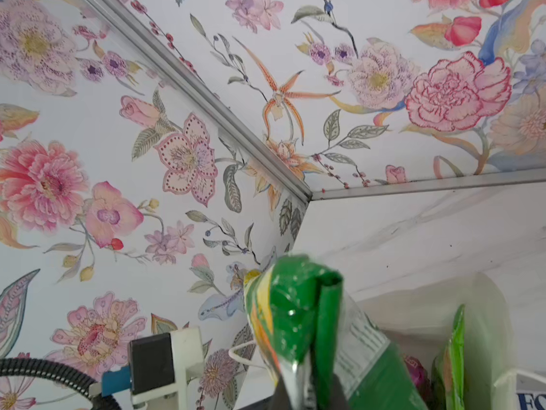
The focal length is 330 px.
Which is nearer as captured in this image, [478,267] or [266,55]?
[478,267]

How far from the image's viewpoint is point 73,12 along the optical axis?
585 millimetres

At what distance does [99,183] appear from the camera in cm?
59.8

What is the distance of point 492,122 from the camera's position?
1.581ft

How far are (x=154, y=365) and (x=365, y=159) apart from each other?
576mm

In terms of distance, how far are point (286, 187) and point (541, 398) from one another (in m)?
0.645

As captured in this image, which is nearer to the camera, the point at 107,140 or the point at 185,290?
the point at 107,140

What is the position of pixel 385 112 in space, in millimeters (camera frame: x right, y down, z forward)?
(202, -154, 561)

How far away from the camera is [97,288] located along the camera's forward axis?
59.1cm

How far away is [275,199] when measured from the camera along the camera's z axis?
85.3cm

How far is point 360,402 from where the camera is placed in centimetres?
9.0

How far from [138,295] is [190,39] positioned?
1.480ft

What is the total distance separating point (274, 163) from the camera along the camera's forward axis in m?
0.818

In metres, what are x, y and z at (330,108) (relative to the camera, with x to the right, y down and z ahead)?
(0.111, -0.172, 0.608)

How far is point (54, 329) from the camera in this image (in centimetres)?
54.9

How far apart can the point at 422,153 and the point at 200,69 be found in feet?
1.525

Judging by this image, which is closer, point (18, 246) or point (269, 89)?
point (18, 246)
